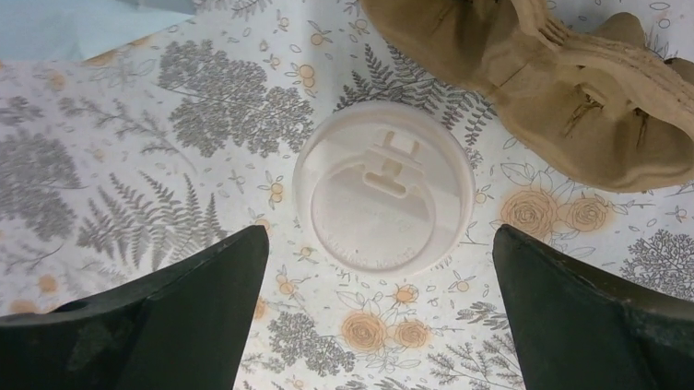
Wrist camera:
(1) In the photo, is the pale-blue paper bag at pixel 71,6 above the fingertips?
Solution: yes
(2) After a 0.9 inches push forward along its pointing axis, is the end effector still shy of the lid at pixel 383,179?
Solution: yes
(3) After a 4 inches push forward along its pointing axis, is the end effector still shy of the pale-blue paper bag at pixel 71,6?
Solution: yes
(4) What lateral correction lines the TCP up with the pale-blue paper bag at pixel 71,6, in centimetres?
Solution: left: 17.3 centimetres
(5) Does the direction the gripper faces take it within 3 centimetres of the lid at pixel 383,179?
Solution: yes
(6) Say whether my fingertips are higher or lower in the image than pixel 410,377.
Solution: higher
